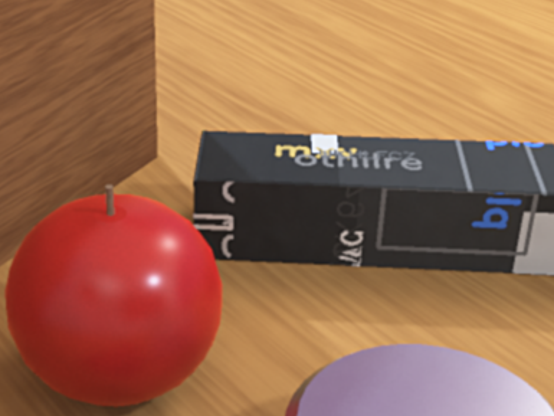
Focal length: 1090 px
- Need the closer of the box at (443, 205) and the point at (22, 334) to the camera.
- the point at (22, 334)
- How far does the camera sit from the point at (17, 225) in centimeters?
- 44.4 centimeters
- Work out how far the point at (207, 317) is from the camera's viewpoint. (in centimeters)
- 35.2 centimeters
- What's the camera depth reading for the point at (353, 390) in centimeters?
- 33.2 centimeters
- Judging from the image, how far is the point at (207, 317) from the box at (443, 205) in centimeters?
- 12.6 centimeters
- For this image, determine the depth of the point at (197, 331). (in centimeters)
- 34.9 centimeters
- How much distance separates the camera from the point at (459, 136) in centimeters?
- 55.6 centimeters
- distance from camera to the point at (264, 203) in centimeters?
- 43.6 centimeters
